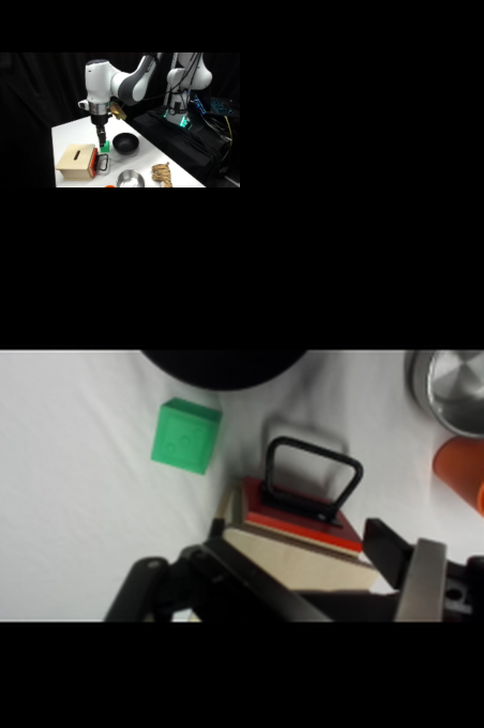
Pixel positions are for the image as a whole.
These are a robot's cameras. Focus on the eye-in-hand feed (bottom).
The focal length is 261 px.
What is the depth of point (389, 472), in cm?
32.0
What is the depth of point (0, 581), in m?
0.387
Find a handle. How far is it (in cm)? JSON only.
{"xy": [312, 473], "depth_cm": 32.0}
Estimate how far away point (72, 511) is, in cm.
33.9
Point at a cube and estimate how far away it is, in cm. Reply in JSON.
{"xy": [186, 437], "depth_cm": 25.1}
